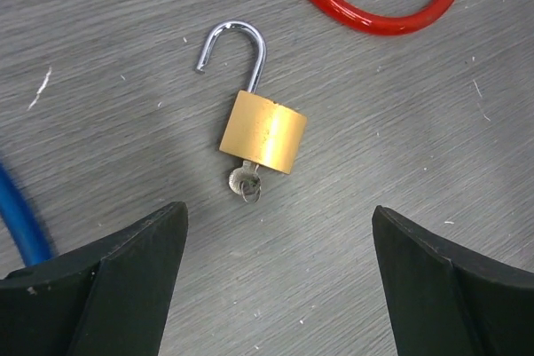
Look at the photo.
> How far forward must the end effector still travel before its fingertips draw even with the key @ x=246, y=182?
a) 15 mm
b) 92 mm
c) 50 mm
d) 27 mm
c
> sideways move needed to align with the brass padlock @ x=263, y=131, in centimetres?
left: 1.1 cm
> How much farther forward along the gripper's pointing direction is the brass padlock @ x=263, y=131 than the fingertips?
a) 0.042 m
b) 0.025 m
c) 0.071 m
c
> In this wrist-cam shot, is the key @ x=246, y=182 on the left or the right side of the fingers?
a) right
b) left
b
